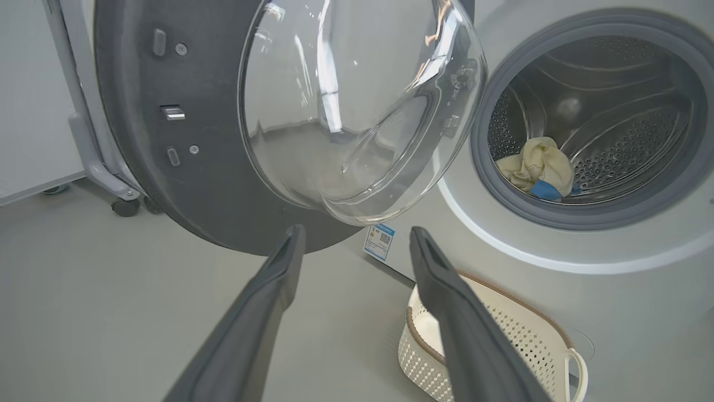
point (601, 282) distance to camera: 445 millimeters.
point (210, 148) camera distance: 223 millimeters.
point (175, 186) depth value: 221 millimeters.
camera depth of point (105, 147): 735 millimeters.
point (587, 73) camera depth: 571 millimeters.
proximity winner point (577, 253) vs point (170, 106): Point (170, 106).
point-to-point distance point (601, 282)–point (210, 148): 612 millimeters.
